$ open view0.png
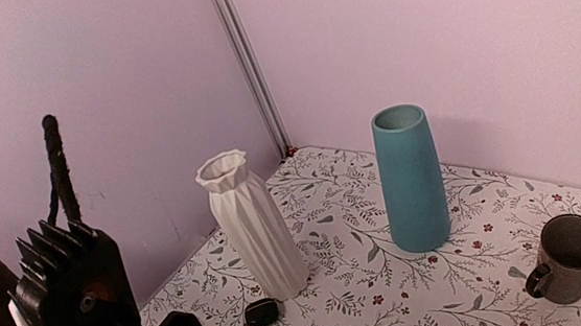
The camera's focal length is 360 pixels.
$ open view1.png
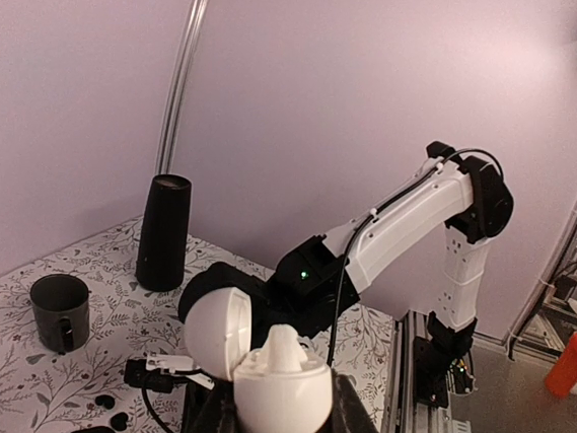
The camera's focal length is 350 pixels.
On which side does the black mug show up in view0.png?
right
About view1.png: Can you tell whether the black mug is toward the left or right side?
left
